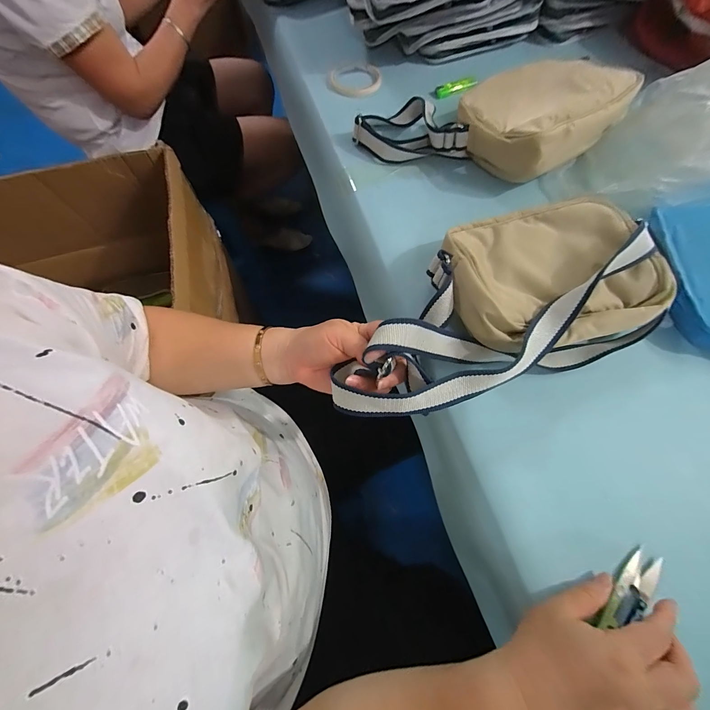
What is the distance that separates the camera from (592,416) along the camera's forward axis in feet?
1.209

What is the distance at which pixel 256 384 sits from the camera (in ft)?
1.208

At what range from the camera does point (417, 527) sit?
93.8cm

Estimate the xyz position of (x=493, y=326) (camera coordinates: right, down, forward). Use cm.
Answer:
(14.1, -2.9, 33.4)

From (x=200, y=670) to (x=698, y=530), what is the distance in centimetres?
45.5

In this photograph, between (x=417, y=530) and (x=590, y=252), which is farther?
(x=417, y=530)

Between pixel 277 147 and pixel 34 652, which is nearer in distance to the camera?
pixel 34 652

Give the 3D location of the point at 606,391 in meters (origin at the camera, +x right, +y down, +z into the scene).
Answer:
(0.288, 0.042, 0.376)

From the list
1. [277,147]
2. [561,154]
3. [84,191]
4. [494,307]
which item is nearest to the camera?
[494,307]

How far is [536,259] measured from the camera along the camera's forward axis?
38.5 centimetres

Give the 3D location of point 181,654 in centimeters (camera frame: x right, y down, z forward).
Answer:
(-10.3, 17.8, 19.5)

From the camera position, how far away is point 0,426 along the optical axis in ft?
0.537

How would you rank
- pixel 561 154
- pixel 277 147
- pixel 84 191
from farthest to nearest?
pixel 277 147 → pixel 84 191 → pixel 561 154

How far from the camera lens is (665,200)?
394mm

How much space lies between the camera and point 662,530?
322 millimetres

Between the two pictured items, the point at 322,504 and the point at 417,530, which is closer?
the point at 322,504

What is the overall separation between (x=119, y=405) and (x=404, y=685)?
13.02 inches

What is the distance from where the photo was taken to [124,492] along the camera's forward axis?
0.197 metres

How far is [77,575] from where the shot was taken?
0.571 ft

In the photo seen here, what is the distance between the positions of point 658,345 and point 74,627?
0.571 meters

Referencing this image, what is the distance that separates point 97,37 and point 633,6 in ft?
3.206

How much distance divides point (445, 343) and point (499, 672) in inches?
10.94

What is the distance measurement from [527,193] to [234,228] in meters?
0.844
